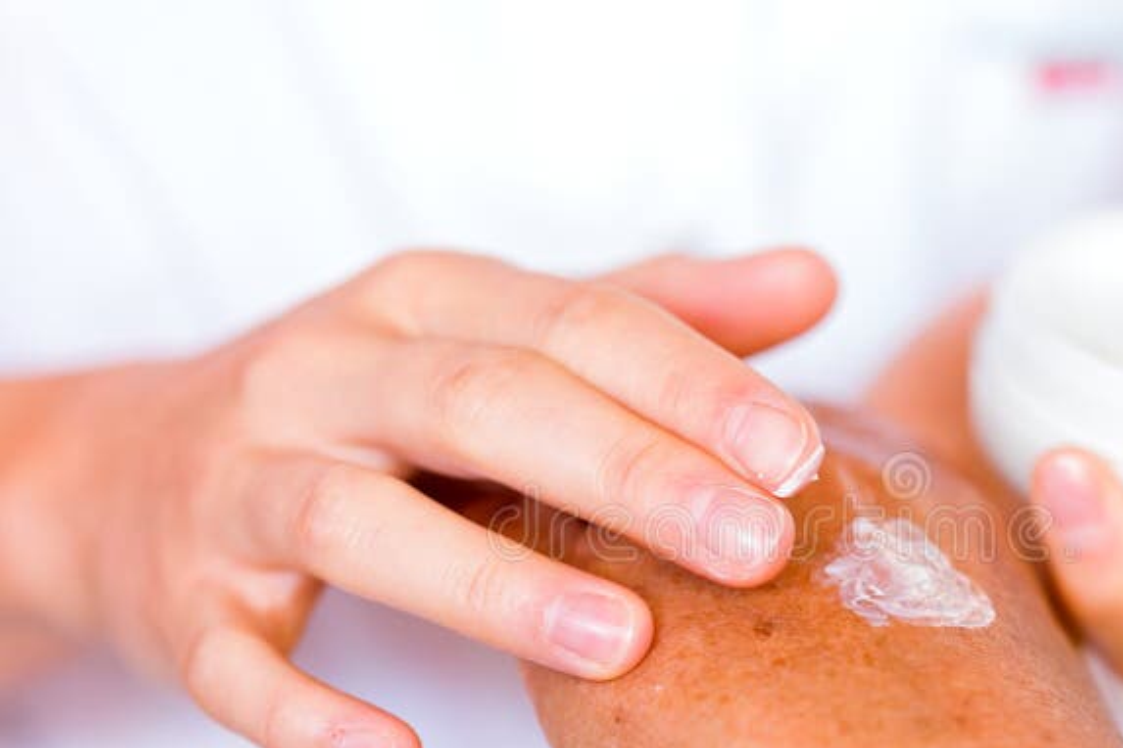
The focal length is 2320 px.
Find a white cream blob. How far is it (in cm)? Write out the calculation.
Position in the image: (902, 578)
Edge pixels: (839, 549), (994, 619)
Size in the image = sqrt((994 - 839)**2 + (619 - 549)**2) = 170 px
True size ~ 2.5 cm
Depth = focal length * true size / size in the image = 2320 * 2.5 / 170 = 34.1 cm
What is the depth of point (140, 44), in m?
0.419
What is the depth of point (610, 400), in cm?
34.5
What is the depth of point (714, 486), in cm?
33.3
